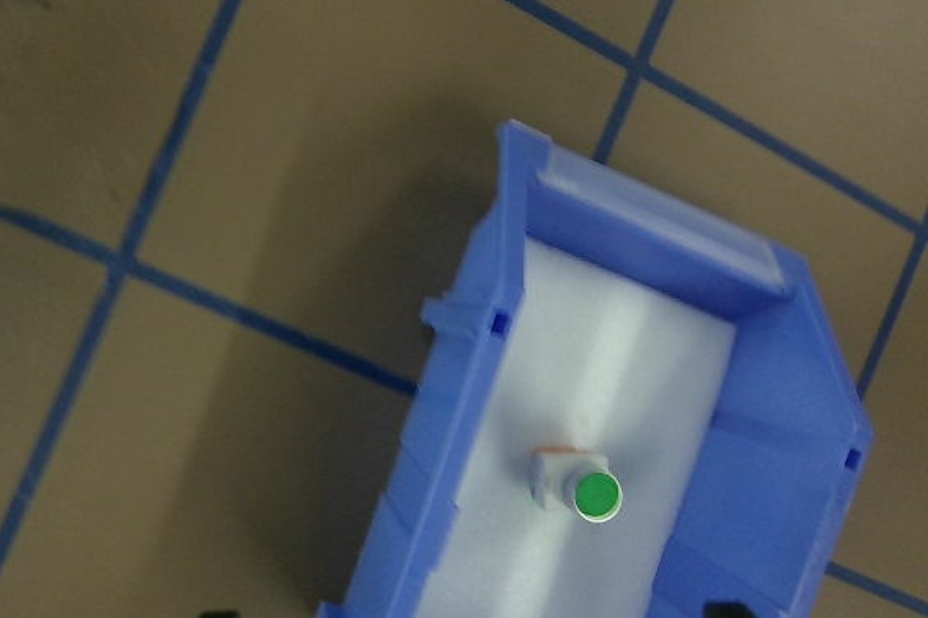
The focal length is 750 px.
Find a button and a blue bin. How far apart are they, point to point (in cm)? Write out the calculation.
Button: at (584, 491), depth ≈ 42.9 cm
Blue bin: at (455, 439), depth ≈ 33.3 cm
Difference across the image ≈ 8.9 cm
Depth difference = 42.9 − 33.3 = 9.6 cm
Total distance = √(difference across the image² + depth difference²) = √(8.9² + 9.6²) = 13.1 cm
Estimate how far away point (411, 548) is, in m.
0.335
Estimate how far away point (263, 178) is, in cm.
43.6
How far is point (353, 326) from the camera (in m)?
0.452
